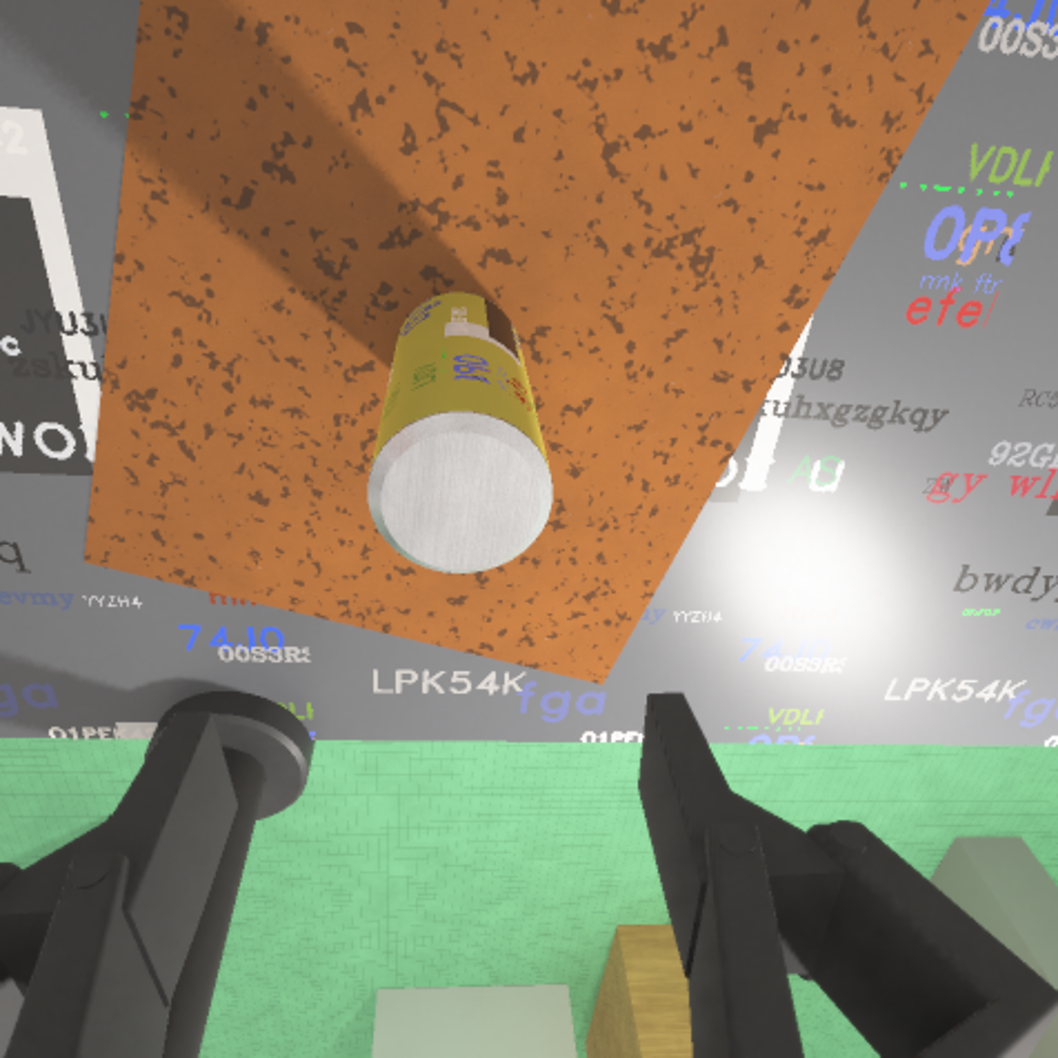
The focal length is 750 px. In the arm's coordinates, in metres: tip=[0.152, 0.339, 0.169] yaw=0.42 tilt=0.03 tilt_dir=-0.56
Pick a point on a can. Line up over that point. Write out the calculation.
Can: at (458, 441)
Where the gripper would land: (442, 495)
Error right in the picture ≈ 0.005 m
Error up in the picture ≈ 0.016 m
Picture right, in the arm's axes = (cos(yaw), sin(yaw)) = (cos(0.42), sin(0.42)) = (0.913, 0.408)
Picture up, in the arm's axes = (-sin(yaw), cos(yaw)) = (-0.408, 0.913)
Move = error right · picture right + error up · picture up = 0.005 · (0.913, 0.408) + 0.016 · (-0.408, 0.913) = (-0.002, 0.017) m
New position = tip + move = (0.152, 0.339) + (-0.002, 0.017) = (0.150, 0.356) m
Distance to move = √((-0.002)² + 0.017²) = 0.017 m
Lined up to begin with (within 0.02 m)? 0.017 < 0.02, so yes
